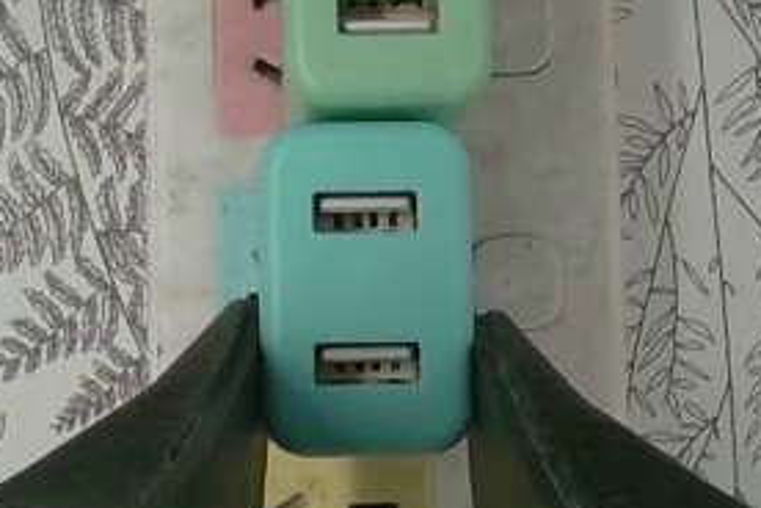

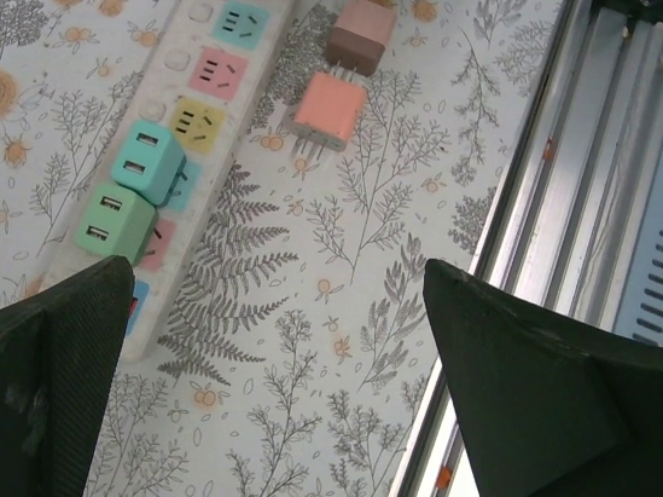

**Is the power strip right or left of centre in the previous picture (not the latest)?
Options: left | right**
right

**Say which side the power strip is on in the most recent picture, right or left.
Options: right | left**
left

